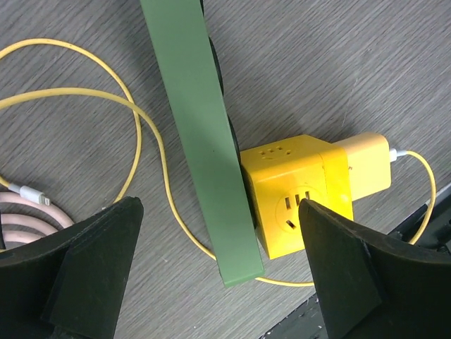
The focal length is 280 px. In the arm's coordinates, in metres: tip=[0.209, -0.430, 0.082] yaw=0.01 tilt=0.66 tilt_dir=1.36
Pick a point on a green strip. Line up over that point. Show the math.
Green strip: pixel (176, 24)
Spot straight below the gripper: (216, 197)
Gap right in the image ≈ -0.019 m
Gap up in the image ≈ 0.091 m
Image right, in the arm's axes = (cos(yaw), sin(yaw)) = (cos(0.01), sin(0.01)) = (1.000, 0.010)
Image up, in the arm's axes = (-sin(yaw), cos(yaw)) = (-0.010, 1.000)
Move = gap right · image right + gap up · image up = -0.019 · (1.000, 0.010) + 0.091 · (-0.010, 1.000) = (-0.020, 0.091) m
New position = tip + move = (0.209, -0.430) + (-0.020, 0.091) = (0.189, -0.339) m
Length of the move = √((-0.020)² + 0.091²) = 0.093 m
Lined up before moving (within 0.02 m)? 0.093 ≥ 0.02, so no
